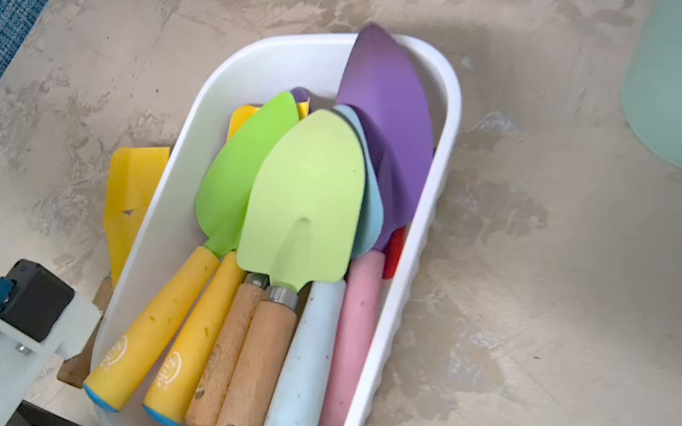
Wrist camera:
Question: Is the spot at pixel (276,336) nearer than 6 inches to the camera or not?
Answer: No.

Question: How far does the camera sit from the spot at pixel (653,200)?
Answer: 10.1 inches.

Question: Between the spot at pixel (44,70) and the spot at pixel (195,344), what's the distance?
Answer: 17.7 inches.

